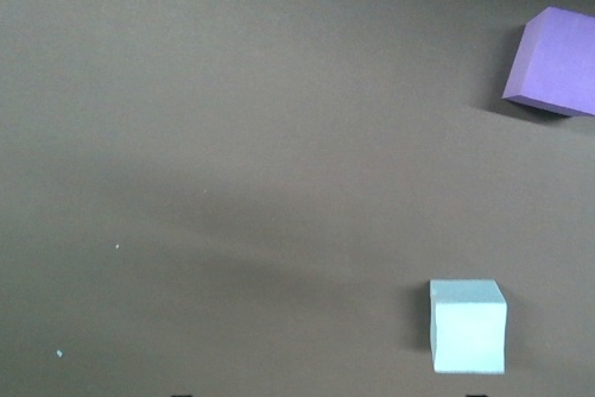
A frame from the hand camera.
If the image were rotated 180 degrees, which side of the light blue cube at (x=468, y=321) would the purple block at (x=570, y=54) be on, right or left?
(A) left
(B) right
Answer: A
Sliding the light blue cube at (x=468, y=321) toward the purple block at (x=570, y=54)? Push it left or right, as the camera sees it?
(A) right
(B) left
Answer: A
